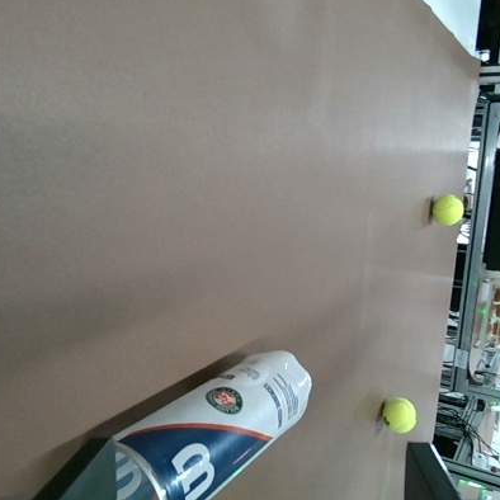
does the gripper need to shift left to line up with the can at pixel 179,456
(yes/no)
yes
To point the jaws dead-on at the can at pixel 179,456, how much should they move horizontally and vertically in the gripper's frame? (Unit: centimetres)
6.5 centimetres to the left, then 6.7 centimetres down
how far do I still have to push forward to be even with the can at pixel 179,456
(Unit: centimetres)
15.7 centimetres
